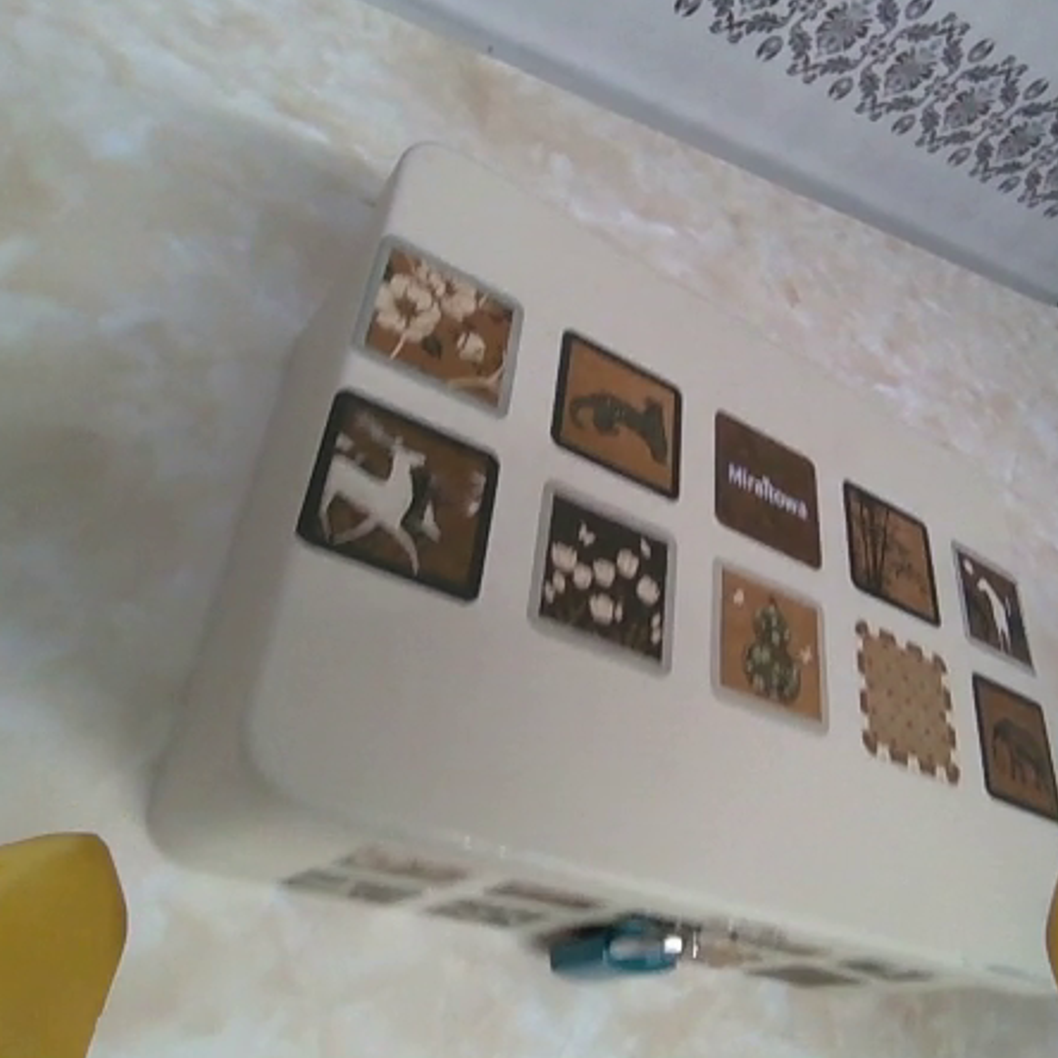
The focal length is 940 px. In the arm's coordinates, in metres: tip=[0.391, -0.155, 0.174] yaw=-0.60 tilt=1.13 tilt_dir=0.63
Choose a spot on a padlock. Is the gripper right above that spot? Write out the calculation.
Padlock: pixel (618, 944)
Where the gripper would land: (162, 1020)
Offset right in the picture: about 0.094 m
Offset up in the picture: about 0.021 m
Picture right, in the arm's axes = (cos(yaw), sin(yaw)) = (cos(-0.60), sin(-0.60)) = (0.825, -0.565)
Picture up, in the arm's axes = (-sin(yaw), cos(yaw)) = (0.565, 0.825)
Move = offset right * picture right + offset up * picture up = 0.094 * (0.825, -0.565) + 0.021 * (0.565, 0.825) = (0.089, -0.036) m
New position = tip + move = (0.391, -0.155) + (0.089, -0.036) = (0.480, -0.191) m
Length of the move = sqrt(0.089^2 + (-0.036)^2) = 0.096 m
Lined up (within 0.02 m)? 0.096 >= 0.02, so no
